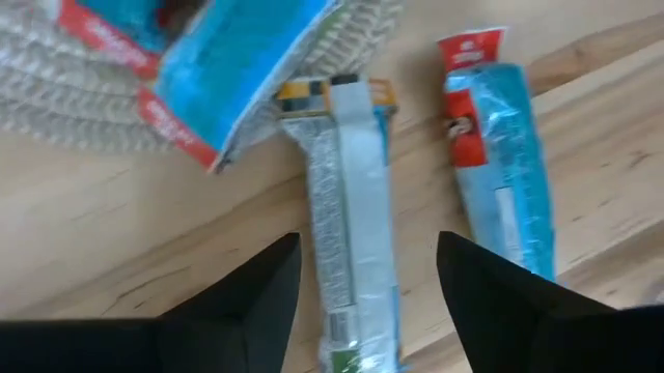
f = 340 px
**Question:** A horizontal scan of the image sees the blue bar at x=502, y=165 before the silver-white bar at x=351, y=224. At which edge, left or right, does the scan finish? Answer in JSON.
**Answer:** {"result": "left"}

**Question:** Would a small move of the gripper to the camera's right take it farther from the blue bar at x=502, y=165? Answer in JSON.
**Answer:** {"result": "no"}

